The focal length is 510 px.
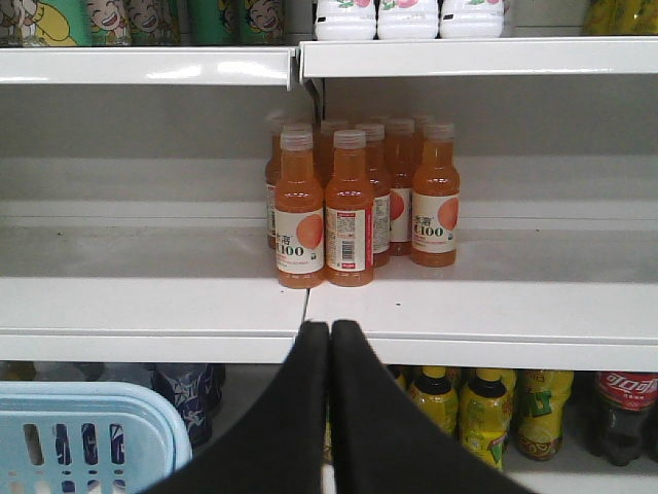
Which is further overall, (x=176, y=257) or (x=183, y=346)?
(x=176, y=257)

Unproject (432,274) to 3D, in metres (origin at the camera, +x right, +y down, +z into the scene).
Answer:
(0.144, 0.058, 0.692)

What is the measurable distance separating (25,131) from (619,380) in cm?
98.4

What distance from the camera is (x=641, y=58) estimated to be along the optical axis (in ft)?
1.40

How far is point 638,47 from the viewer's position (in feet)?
1.39

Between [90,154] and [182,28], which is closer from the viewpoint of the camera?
[182,28]

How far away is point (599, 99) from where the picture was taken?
2.563 ft

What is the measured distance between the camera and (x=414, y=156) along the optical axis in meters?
0.71

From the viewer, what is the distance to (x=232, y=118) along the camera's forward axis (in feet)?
2.71

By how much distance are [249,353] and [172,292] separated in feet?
0.51

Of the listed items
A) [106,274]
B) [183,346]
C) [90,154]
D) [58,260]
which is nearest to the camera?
[183,346]

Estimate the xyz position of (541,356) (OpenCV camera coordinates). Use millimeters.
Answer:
(226, 131, 538)

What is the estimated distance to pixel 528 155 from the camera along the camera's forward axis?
816 mm

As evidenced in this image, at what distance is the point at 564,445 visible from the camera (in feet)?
2.58

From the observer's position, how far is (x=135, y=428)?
31.5 centimetres

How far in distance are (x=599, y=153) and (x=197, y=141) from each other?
643 mm

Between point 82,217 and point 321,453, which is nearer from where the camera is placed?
point 321,453

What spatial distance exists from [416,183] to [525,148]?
9.31 inches

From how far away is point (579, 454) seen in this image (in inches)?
30.41

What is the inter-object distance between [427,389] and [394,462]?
632 millimetres

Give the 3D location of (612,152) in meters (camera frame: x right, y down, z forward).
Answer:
(0.449, -0.124, 0.806)

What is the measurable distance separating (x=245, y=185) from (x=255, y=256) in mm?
157

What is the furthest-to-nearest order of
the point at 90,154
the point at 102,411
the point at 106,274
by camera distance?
the point at 90,154 → the point at 106,274 → the point at 102,411
